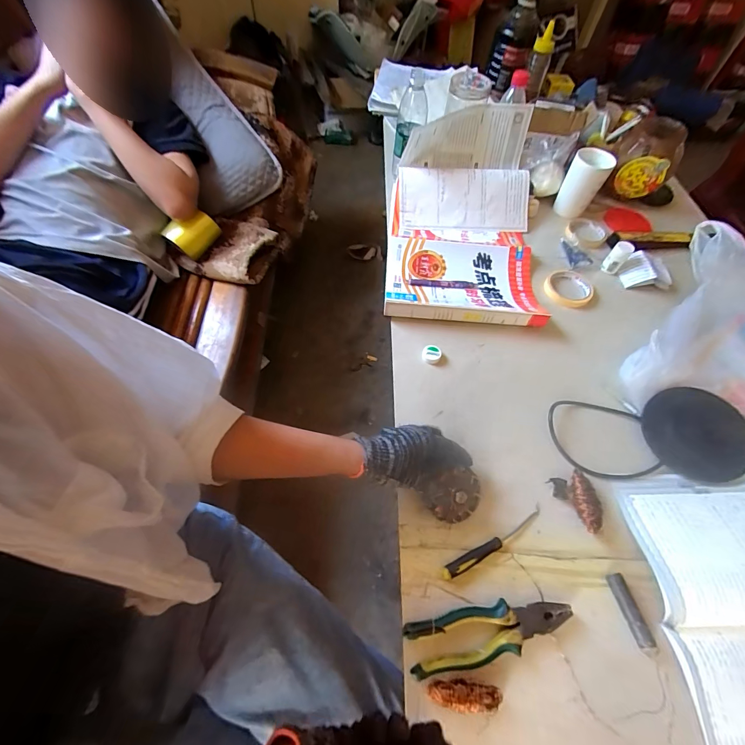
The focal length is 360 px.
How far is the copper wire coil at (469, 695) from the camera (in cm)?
37.7
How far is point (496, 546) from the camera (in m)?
0.453
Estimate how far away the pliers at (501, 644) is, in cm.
40.7
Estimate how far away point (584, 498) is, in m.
0.470
